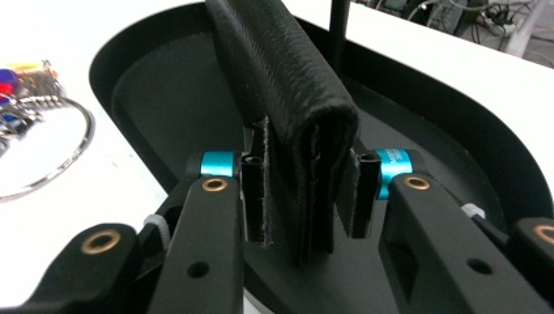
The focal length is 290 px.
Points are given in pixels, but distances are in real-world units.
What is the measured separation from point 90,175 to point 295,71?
149 millimetres

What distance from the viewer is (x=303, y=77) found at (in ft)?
0.303

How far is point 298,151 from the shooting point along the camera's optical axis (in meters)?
0.090

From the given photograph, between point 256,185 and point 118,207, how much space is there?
113mm

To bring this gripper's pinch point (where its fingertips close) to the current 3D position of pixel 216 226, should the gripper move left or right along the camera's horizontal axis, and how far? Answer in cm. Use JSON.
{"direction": "left", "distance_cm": 2.2}

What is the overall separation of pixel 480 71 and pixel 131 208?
279 millimetres

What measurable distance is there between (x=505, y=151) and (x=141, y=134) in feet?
0.698

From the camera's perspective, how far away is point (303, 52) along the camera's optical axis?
10.1cm

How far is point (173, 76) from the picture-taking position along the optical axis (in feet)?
0.766

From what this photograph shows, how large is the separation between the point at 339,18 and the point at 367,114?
6.4 cm

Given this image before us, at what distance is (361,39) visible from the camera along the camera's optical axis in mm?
277

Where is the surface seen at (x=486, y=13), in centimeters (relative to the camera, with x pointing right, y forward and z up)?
(110.7, 148.6, 75.2)

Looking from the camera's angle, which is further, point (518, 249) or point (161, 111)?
point (161, 111)

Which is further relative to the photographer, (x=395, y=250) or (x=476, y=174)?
(x=476, y=174)

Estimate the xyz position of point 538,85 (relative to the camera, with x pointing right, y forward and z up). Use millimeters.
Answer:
(199, 214, 54)

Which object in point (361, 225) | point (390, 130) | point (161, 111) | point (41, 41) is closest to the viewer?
point (361, 225)

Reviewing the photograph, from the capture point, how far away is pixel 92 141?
0.192 m

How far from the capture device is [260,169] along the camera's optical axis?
8.2cm

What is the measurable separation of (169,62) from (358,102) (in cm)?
16.5

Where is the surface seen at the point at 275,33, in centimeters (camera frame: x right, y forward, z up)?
(-0.1, 11.4, 5.0)

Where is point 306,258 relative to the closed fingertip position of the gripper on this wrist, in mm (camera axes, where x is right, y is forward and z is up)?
(5, 19, -41)

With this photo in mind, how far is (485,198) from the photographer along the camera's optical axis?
145mm

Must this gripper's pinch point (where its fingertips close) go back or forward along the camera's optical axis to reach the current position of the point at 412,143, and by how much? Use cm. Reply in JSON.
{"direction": "forward", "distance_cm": 6.3}

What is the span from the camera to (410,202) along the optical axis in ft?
0.223

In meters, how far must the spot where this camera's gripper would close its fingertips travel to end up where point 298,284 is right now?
0.053

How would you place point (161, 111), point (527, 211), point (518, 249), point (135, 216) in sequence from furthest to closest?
point (161, 111)
point (135, 216)
point (527, 211)
point (518, 249)

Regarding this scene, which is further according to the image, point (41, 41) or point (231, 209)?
point (41, 41)
